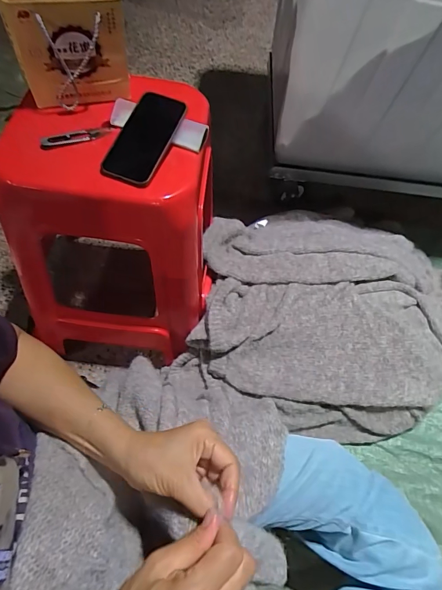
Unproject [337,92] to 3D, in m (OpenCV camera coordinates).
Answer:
(0.259, -0.449, 0.850)

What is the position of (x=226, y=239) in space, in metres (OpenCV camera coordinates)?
(0.013, -0.130, 0.903)

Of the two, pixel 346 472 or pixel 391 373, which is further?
pixel 391 373

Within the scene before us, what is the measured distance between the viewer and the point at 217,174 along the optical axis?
1.330 metres

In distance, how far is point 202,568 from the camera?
279 millimetres

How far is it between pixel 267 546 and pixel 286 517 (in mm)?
102

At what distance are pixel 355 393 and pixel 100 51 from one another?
2.490 feet

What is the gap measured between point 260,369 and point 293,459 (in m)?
0.284

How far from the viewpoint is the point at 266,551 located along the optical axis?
43.0cm

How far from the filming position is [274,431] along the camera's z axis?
1.709 ft

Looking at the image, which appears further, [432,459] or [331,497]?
[432,459]

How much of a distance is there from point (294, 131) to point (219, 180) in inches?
16.08

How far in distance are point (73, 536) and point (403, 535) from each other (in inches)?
20.38

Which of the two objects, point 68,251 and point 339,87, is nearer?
point 339,87

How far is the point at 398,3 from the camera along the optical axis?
666 mm

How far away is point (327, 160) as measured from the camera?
1025 millimetres

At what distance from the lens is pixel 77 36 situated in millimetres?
523

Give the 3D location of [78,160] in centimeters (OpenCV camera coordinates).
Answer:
(-20.7, -19.4, 55.4)

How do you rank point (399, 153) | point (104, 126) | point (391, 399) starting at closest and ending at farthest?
point (104, 126) < point (391, 399) < point (399, 153)

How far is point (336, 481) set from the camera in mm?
529

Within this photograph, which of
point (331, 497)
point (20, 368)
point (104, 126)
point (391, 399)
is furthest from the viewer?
point (391, 399)

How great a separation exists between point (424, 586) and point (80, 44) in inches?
37.59

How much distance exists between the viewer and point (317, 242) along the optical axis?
2.905ft
